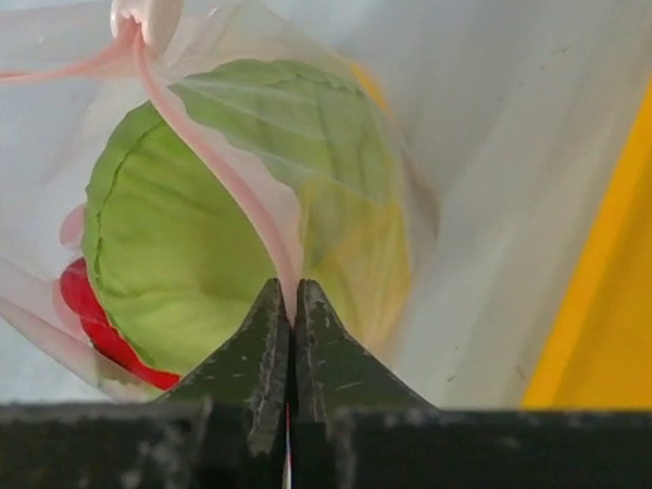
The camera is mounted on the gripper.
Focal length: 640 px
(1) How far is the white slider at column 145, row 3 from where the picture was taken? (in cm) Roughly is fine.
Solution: 13 cm
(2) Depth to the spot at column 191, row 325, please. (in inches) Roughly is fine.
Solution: 6 in
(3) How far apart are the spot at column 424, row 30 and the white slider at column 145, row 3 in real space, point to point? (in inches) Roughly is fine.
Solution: 12 in
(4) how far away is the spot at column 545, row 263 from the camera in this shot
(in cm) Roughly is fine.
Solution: 36 cm
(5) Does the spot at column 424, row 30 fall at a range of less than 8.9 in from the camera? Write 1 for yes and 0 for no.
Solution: 0
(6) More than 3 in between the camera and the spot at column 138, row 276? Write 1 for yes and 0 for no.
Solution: 1
